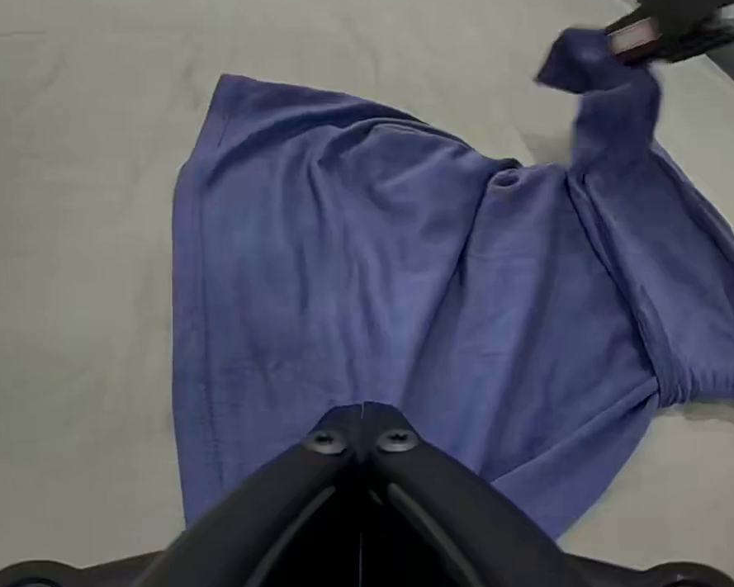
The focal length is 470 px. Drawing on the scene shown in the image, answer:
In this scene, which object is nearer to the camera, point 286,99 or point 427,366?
point 427,366

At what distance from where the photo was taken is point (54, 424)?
6.83 inches

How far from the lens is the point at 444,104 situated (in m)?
0.382

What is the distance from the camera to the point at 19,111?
264 mm

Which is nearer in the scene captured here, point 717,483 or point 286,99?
point 717,483

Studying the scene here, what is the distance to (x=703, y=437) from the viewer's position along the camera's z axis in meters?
0.241

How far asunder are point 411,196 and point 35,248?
226mm

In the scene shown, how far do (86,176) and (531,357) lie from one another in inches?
11.10

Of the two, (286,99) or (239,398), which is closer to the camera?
(239,398)

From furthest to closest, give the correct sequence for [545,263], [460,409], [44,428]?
[545,263], [460,409], [44,428]

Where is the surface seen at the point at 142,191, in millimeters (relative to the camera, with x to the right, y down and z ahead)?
(-134, -57, 254)

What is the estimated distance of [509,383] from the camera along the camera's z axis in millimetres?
232

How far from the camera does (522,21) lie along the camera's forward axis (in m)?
0.579

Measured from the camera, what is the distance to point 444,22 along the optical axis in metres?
0.504

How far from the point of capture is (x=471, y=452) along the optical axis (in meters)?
0.210

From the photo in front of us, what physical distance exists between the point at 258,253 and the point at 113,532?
0.509 feet

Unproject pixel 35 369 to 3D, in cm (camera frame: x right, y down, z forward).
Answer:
(-15.1, 4.2, 18.3)

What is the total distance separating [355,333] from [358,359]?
14 mm

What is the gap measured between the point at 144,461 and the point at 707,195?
544 mm

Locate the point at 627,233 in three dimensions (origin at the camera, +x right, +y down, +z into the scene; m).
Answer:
(0.188, -0.037, 0.305)

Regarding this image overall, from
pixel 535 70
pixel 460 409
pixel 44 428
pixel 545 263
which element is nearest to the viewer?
pixel 44 428

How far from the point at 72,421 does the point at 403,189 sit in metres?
0.228

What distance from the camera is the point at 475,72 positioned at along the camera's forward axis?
1.430 feet
